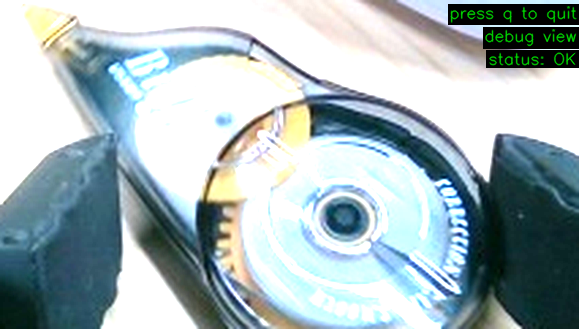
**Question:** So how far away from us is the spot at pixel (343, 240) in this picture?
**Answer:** 3.3 inches

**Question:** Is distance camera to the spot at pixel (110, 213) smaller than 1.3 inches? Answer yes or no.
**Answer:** No

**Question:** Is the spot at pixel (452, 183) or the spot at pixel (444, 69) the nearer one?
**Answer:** The spot at pixel (452, 183)

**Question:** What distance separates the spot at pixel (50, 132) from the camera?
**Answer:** 4.6 inches

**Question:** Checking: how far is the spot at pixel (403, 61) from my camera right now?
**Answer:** 5.1 inches

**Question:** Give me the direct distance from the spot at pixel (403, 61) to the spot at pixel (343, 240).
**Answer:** 2.4 inches

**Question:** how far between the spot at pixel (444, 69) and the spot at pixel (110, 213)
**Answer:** 3.2 inches

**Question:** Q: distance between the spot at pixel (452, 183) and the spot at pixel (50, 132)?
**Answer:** 3.1 inches

